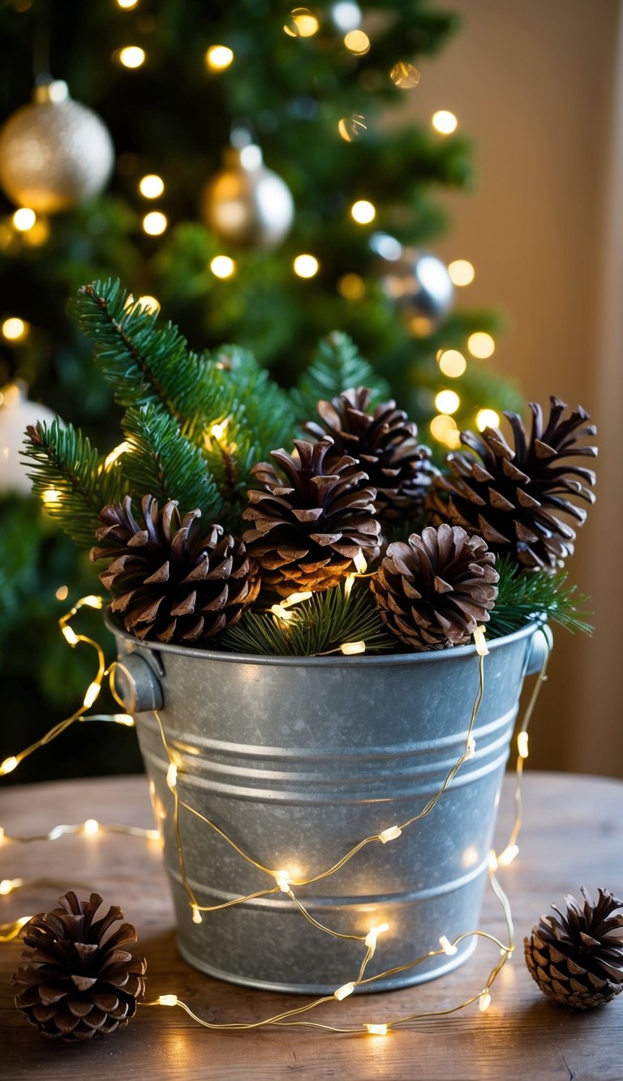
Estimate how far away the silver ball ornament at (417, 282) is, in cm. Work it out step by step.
Edge pixels: (373, 234), (443, 319)
Physical size ≈ 15.6 cm
Size in the image = √((443 - 373)² + (319 - 234)²) = 110 px
Focal length ≈ 1020 px
Distance from the camera = focal length × physical size / size in the image = 1020 × 15.6 / 110 = 144.7 cm
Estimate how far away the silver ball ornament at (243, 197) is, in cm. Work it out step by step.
Edge pixels: (240, 131), (240, 242)
Physical size ≈ 14.4 cm
Size in the image = 242 - 131 = 111 px
Distance from the camera = focal length × physical size / size in the image = 1020 × 14.4 / 111 = 132.3 cm
